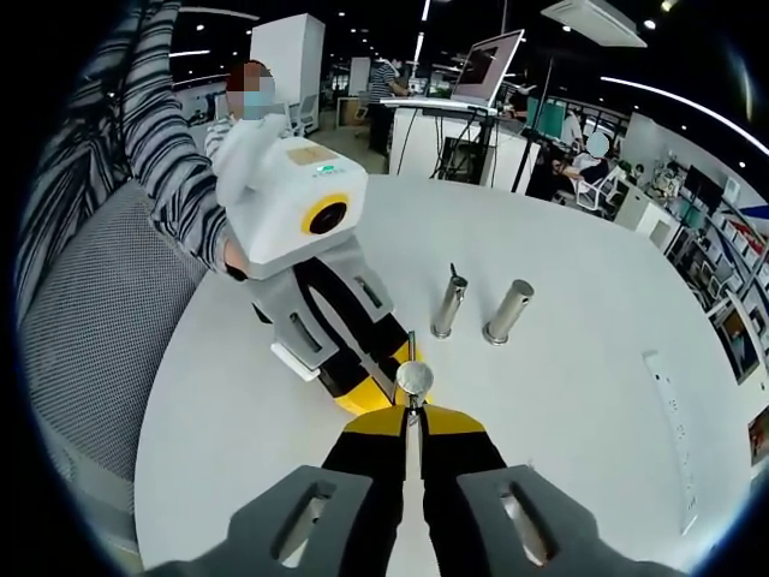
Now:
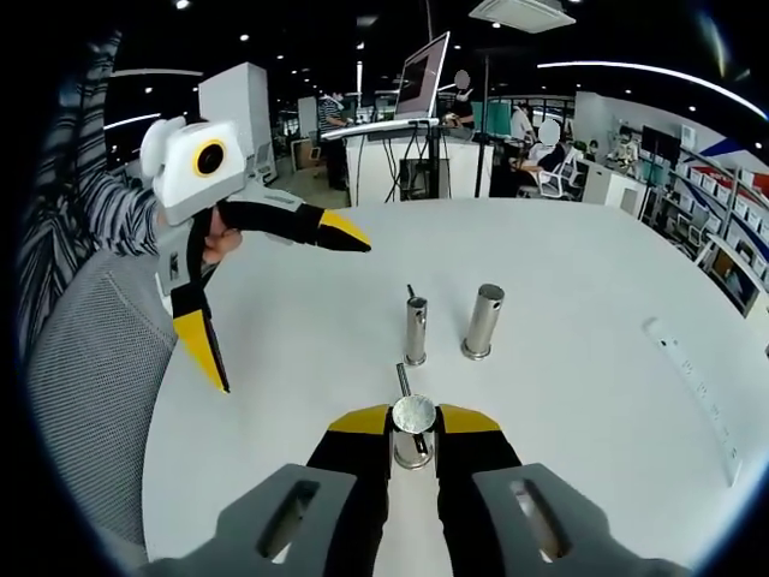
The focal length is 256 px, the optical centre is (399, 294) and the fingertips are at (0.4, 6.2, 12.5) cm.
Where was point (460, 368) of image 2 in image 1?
[479, 349]
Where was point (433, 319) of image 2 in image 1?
[466, 298]
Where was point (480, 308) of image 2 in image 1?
[509, 300]
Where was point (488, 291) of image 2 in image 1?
[521, 286]
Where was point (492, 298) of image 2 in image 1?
[522, 293]
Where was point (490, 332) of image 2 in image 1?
[512, 323]
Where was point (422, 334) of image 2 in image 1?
[454, 310]
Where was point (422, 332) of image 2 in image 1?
[455, 308]
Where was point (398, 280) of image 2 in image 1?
[436, 255]
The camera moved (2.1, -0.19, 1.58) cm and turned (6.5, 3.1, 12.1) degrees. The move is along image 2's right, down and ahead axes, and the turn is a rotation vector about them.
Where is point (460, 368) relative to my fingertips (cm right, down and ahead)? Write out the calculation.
In image 1: (479, 349)
Lens distortion: too large to triangulate
Depth ≈ 20.0 cm
Right of the camera ≈ 5.0 cm
Down from the camera ≈ 6.1 cm
From the fingertips = (right, down, depth) - fingertips = (5.0, 6.1, 20.0) - (0.4, 6.2, 12.5) = (4.6, -0.1, 7.5) cm
Is that point where the fingertips would close? no
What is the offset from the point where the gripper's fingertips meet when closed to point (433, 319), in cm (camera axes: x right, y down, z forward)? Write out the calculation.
In image 1: (466, 298)
Lens distortion: too large to triangulate
Depth ≈ 24.6 cm
Right of the camera = (x - centre x) * depth / focal length = (433 - 399) * 24.6 / 256 = 3.3 cm
Down from the camera = (y - centre y) * depth / focal length = (319 - 294) * 24.6 / 256 = 2.4 cm
From the fingertips = (right, down, depth) - fingertips = (3.3, 2.4, 24.6) - (0.4, 6.2, 12.5) = (2.9, -3.8, 12.1) cm
Is that point where the fingertips would close? no
